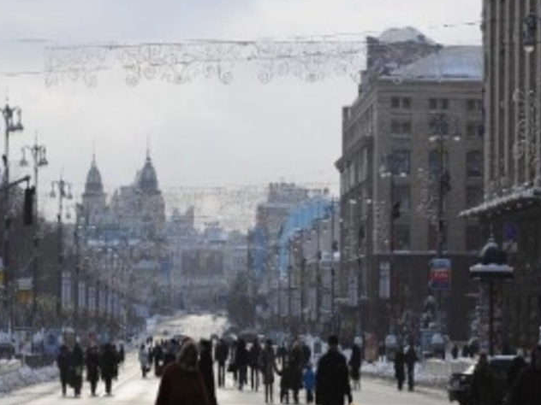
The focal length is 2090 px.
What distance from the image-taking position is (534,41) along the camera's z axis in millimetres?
69822

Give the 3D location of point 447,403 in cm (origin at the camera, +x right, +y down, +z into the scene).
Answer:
(553, 630, 6546)

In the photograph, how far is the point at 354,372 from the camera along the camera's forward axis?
70622 millimetres

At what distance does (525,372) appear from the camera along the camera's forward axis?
27.3m

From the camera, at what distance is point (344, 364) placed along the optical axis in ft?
105

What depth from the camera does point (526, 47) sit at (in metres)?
69.9

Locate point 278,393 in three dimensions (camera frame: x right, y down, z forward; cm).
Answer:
(27, 639, 6989)

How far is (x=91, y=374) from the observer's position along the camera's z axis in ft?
230

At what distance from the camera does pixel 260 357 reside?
7109 centimetres

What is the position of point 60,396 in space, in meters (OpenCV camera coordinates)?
(-7.01, 6.47, 69.72)

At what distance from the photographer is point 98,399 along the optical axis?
6525 centimetres

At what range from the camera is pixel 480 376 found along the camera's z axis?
40650mm

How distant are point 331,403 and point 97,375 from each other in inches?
1578

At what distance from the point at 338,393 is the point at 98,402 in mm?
30354
